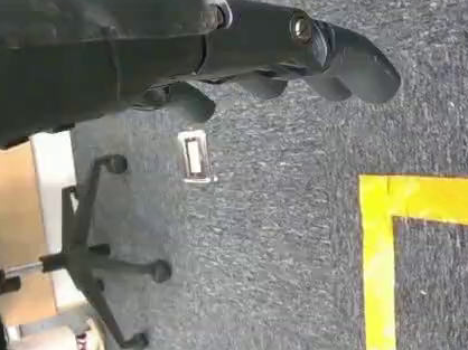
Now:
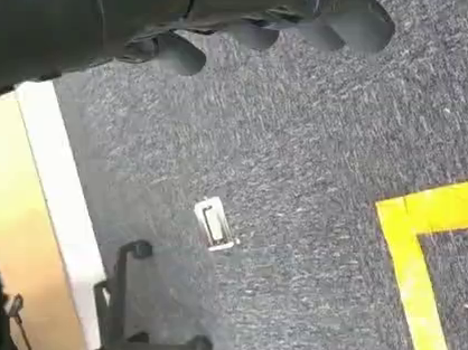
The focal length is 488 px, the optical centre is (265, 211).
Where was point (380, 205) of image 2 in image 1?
[363, 178]
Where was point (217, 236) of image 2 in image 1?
[195, 169]
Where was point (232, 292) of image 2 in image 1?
[200, 226]
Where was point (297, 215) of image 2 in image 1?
[279, 168]
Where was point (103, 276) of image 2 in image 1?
[73, 181]
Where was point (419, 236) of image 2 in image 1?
[394, 218]
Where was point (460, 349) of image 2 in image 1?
[407, 328]
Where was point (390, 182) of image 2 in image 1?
[378, 159]
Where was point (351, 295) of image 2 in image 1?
[315, 256]
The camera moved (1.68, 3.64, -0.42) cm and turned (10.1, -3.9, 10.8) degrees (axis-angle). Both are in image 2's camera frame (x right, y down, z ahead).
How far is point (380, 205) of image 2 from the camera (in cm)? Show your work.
In image 1: (363, 178)
Lens distortion: small
With the camera's turn undone = (363, 178) rotated by (-10.1, 3.9, -10.8) degrees = (398, 243)
Disparity in y = 243 - 205 = 38 px
Pixels from centre = 243 - 211 = 32 px
Depth = (focal length × move down - pixels from centre × move ahead) / disparity = (488 × 3.64 - 32 × (-0.42)) / 38 = (1776.32 - (-13.44)) / 38 = 1789.76 / 38 = 47.1 cm
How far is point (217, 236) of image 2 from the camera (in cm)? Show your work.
In image 1: (195, 169)
Lens distortion: small
With the camera's turn undone = (195, 169) rotated by (-10.1, 3.9, -10.8) degrees = (230, 265)
Disparity in y = 265 - 236 = 29 px
Pixels from centre = 265 - 211 = 54 px
Depth = (focal length × move down - pixels from centre × move ahead) / disparity = (488 × 3.64 - 54 × (-0.42)) / 29 = (1776.32 - (-22.68)) / 29 = 1799 / 29 = 62.0 cm
